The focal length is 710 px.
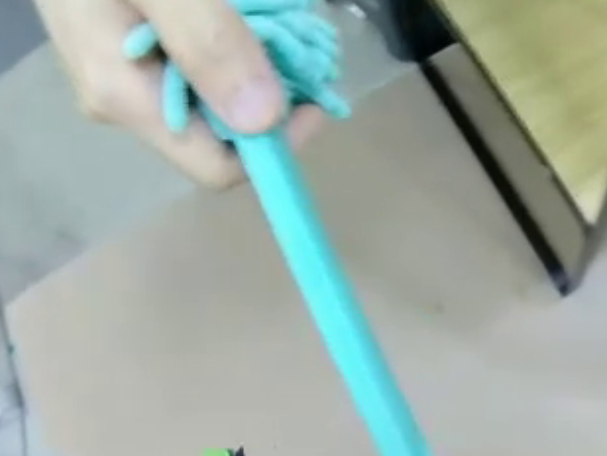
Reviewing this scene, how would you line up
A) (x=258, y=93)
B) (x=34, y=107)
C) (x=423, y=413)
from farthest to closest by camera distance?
(x=34, y=107) → (x=423, y=413) → (x=258, y=93)

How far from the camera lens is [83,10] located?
0.20 m

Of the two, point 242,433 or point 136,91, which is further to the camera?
point 242,433

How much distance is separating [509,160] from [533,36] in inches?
6.39

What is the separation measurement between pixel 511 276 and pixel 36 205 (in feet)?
4.91

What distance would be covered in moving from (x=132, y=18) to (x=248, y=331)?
331 mm

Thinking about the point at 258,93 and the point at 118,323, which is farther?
the point at 118,323

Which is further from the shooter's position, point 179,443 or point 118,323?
point 118,323

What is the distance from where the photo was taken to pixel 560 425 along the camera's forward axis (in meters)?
0.43

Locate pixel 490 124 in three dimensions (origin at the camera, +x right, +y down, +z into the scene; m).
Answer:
(0.133, -0.075, 0.498)

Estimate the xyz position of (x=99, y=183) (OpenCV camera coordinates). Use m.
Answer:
(-0.492, -0.106, 1.671)

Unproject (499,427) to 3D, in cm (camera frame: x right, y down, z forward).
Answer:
(12.6, 13.0, 43.9)

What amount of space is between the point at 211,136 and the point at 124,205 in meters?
1.47

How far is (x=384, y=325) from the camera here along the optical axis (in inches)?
18.87

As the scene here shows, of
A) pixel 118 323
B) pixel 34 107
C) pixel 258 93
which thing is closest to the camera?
pixel 258 93

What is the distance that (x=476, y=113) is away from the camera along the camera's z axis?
1.651 feet

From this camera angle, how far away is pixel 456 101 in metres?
0.51

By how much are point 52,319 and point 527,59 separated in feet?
1.36

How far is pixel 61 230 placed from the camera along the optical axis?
65.61 inches

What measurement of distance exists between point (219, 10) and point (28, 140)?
1.75 m

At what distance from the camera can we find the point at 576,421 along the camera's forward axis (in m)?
0.42

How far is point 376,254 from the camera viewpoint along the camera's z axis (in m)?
0.49

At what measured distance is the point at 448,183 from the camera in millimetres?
494
